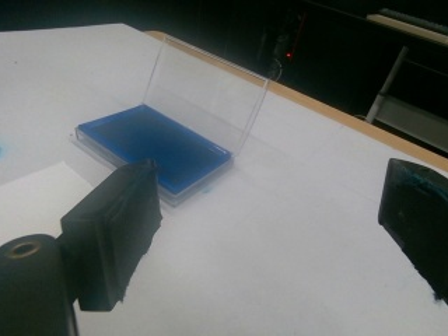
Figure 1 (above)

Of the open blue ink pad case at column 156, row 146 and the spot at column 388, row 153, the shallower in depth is the open blue ink pad case at column 156, row 146.
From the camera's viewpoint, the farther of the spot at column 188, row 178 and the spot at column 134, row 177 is the spot at column 188, row 178.
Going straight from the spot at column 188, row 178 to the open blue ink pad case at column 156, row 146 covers 5.6 cm.
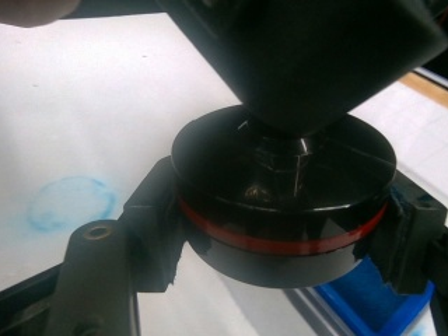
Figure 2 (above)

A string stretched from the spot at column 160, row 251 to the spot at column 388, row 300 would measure 13.2 cm.
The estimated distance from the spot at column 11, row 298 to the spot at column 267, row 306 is 12.2 cm.
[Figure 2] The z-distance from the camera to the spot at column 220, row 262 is 8.2 cm.
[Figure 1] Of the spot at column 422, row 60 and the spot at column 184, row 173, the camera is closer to the spot at column 184, row 173.
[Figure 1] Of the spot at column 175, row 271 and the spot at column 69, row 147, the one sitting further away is the spot at column 69, row 147.
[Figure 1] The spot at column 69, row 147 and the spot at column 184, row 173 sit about 11.9 cm from each other.
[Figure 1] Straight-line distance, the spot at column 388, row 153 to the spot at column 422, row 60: 137.0 cm.
